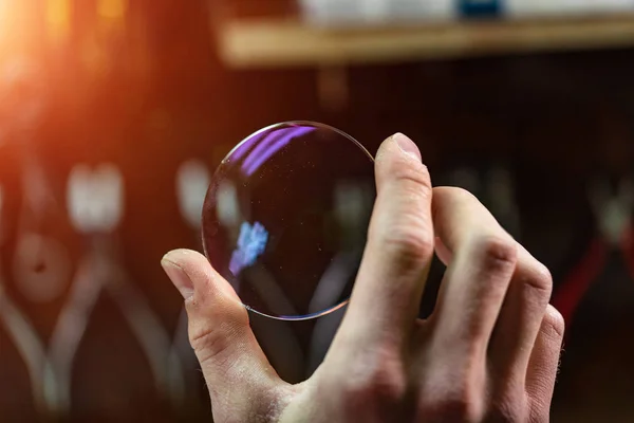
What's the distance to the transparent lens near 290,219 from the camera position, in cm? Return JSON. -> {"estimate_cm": 37.0}
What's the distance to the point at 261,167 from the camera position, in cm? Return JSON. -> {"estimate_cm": 37.0}
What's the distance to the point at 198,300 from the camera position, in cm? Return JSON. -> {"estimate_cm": 33.6}
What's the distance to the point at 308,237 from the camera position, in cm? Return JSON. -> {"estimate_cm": 37.4}
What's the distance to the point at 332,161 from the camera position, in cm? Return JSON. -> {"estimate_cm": 38.3}
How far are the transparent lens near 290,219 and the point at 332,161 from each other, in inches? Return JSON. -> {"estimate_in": 1.1}
